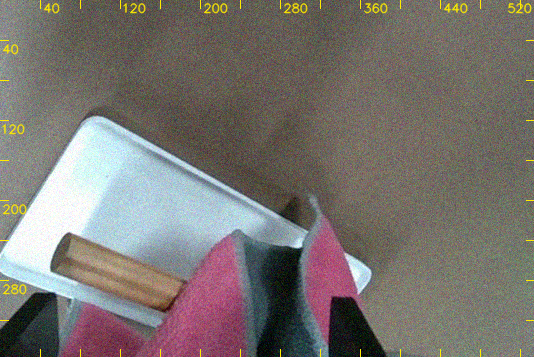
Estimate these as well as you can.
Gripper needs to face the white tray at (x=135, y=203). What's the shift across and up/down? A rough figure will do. Left 0.04 m; up 0.02 m
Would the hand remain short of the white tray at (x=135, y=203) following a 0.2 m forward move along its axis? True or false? False
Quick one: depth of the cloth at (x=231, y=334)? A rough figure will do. 0.17 m
